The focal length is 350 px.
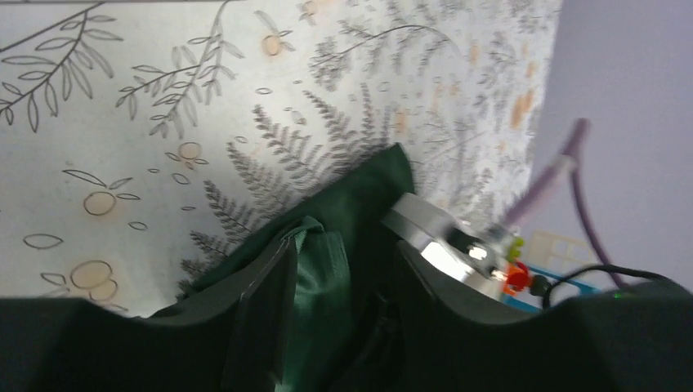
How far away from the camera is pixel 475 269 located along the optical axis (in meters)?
0.165

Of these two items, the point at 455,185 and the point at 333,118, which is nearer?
the point at 333,118

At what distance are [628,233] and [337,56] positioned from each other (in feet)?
1.854

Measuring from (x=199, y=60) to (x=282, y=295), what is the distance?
0.289 ft

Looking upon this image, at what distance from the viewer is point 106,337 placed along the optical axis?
3.8 centimetres

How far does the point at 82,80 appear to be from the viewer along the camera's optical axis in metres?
0.102

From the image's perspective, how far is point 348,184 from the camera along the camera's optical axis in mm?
193

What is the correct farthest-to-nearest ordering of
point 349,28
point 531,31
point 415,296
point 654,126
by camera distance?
point 654,126 > point 531,31 > point 349,28 > point 415,296

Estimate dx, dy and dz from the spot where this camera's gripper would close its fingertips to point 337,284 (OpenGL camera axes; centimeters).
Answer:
(-0.4, -2.7, -3.9)

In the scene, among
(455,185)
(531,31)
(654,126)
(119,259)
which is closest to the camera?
(119,259)

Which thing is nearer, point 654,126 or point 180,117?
point 180,117

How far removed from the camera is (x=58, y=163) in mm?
102

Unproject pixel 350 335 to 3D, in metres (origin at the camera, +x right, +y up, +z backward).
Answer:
(0.002, -0.080, -0.207)

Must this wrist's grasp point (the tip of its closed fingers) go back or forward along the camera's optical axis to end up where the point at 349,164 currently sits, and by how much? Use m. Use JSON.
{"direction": "forward", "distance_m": 0.052}

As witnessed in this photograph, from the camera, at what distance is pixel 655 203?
1.620 ft

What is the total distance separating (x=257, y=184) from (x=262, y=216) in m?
0.016

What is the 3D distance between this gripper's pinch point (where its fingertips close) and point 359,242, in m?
0.055

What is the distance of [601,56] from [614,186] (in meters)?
0.188

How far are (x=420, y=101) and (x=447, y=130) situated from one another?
0.054 m

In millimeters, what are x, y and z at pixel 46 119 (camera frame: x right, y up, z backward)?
(-85, 23, -98)

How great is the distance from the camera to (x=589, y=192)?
0.538m

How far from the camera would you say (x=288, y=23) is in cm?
15.0

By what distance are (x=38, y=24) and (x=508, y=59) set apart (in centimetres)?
37.2

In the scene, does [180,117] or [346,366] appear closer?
[180,117]

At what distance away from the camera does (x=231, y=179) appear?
147 mm

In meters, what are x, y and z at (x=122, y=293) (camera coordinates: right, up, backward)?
(-0.080, -0.033, -0.123)

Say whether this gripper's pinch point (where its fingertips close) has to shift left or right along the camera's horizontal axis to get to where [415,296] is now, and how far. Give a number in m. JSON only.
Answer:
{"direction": "right", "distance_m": 0.021}
